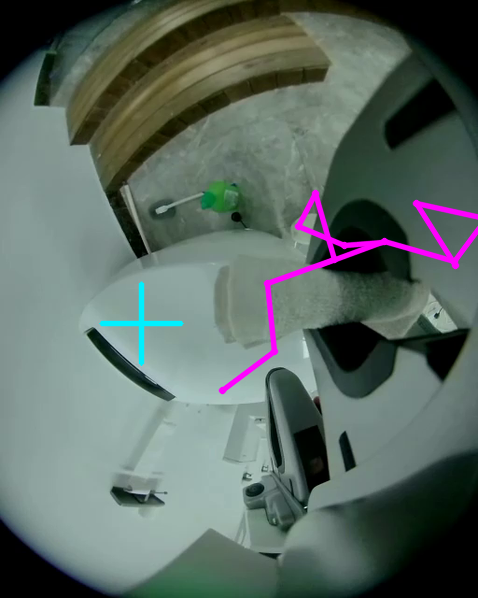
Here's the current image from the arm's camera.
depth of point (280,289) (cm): 7.0
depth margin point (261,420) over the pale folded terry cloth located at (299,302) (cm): 66.8
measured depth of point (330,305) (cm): 6.9
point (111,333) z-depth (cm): 21.5
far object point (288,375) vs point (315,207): point (315,207)
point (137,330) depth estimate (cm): 20.2
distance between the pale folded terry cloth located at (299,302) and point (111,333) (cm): 32.0
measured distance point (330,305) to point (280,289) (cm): 3.1
